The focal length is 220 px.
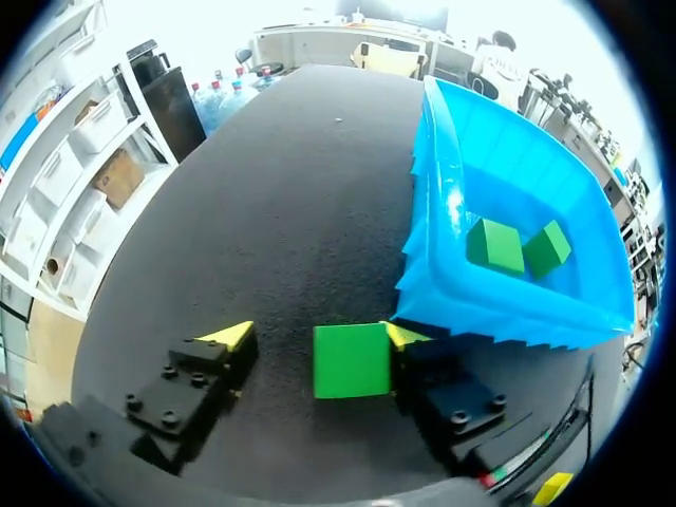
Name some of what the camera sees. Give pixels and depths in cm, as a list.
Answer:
- green cube [351,360]: 7.5 cm

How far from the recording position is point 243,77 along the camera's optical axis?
115.9 cm

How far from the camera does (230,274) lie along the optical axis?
12.5cm

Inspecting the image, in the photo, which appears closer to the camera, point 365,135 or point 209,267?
point 209,267

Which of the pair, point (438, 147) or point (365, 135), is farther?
point (365, 135)

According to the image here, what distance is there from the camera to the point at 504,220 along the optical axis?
13.5 centimetres

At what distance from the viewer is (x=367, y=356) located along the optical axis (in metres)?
0.076

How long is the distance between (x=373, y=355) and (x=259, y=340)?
0.200 feet

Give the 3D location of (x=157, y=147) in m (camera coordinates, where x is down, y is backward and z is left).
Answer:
(-0.582, -0.946, 0.973)

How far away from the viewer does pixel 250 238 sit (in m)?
0.137

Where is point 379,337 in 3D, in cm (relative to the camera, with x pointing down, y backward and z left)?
(3.5, -7.9, -2.2)

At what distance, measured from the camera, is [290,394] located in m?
0.092

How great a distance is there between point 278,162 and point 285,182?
0.026 m

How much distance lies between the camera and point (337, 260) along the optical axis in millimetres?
128

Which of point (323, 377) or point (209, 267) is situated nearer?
point (323, 377)

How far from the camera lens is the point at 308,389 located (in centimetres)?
9.3

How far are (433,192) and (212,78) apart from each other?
207.4cm

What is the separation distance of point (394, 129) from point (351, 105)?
68 millimetres
